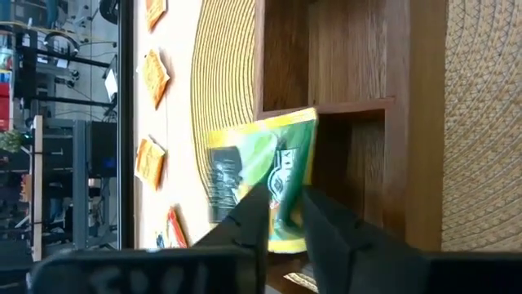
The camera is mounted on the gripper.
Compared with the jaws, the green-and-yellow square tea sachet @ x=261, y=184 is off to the left.
